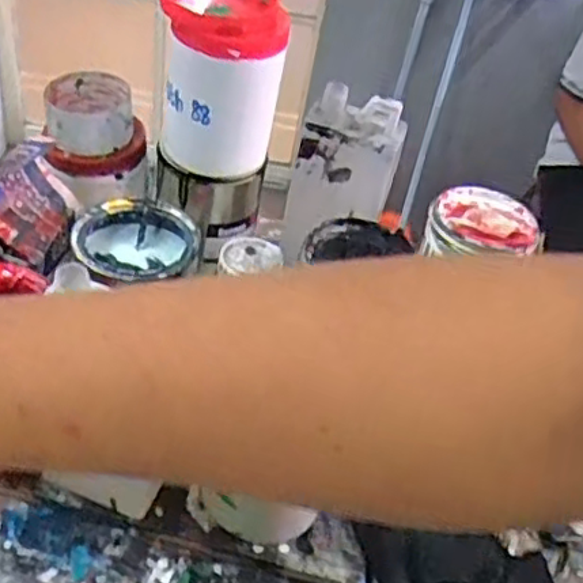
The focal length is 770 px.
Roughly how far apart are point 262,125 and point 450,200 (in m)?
0.21

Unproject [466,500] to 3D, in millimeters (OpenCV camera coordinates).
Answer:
(56, 67, 248)

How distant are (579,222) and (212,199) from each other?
103.5 centimetres

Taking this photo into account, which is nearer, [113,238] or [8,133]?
[113,238]

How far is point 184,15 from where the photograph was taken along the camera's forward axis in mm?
631

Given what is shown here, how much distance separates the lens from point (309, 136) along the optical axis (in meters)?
0.74

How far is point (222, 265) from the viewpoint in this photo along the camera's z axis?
717 millimetres

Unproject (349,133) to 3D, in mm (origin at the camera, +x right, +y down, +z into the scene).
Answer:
(55, -149, 732)

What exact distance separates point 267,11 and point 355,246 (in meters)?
0.23

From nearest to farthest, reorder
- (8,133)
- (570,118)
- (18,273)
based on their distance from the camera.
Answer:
(18,273) < (570,118) < (8,133)

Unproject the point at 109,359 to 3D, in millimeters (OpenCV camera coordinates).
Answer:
(-50, 19, 207)

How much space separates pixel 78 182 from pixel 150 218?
9.1 cm

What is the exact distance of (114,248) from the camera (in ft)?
2.24

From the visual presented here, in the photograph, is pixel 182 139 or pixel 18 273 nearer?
pixel 18 273

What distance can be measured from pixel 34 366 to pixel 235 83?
1.639 ft

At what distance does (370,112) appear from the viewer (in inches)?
29.04

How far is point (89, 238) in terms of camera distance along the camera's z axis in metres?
0.68

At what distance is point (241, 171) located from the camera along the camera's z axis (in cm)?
72.1

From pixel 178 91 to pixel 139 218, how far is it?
0.12 meters

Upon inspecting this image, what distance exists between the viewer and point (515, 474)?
0.801ft

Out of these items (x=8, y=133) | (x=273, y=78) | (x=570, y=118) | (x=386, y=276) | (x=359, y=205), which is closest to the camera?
(x=386, y=276)

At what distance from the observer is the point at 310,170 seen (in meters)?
0.77

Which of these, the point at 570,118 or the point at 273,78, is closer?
the point at 273,78
